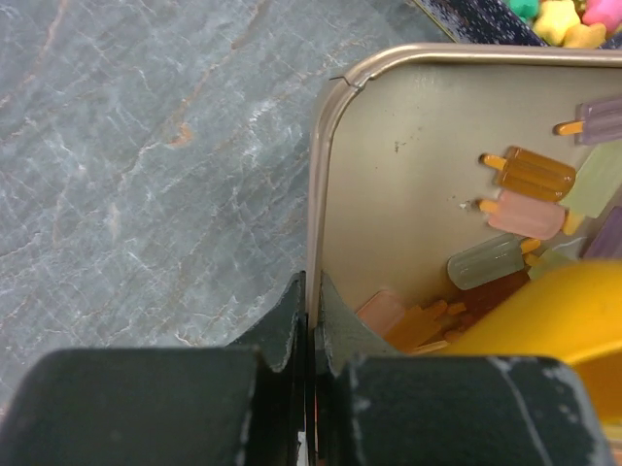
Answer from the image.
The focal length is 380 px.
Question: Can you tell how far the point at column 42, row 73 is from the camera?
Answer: The distance from the camera to the point at column 42, row 73 is 27.9 cm.

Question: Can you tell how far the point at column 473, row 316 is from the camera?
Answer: The distance from the camera to the point at column 473, row 316 is 17.2 cm.

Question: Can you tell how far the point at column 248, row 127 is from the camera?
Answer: The distance from the camera to the point at column 248, row 127 is 25.1 cm.

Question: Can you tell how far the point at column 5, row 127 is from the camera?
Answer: The distance from the camera to the point at column 5, row 127 is 28.4 cm.

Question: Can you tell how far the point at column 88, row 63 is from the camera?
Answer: The distance from the camera to the point at column 88, row 63 is 27.2 cm.

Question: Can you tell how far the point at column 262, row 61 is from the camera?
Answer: The distance from the camera to the point at column 262, row 61 is 25.0 cm.

